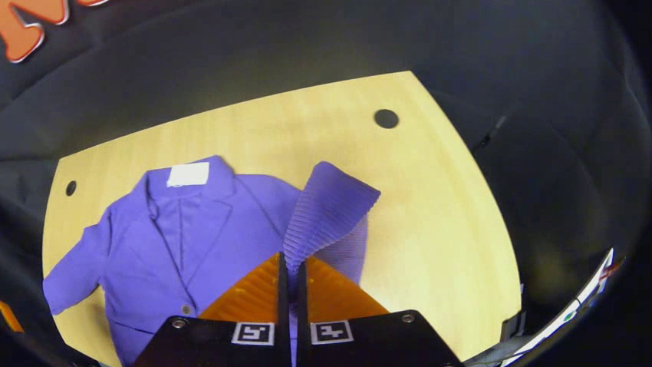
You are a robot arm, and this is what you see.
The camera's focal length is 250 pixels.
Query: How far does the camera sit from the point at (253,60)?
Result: Somewhere near 0.371 meters.
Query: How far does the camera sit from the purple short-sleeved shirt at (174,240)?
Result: Somewhere near 0.353 meters.
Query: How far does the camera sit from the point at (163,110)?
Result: Somewhere near 0.433 meters.
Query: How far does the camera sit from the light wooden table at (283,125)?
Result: Somewhere near 0.485 meters.
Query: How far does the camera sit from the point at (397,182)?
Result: Somewhere near 0.425 meters.
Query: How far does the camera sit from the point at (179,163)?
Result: Somewhere near 0.445 meters.
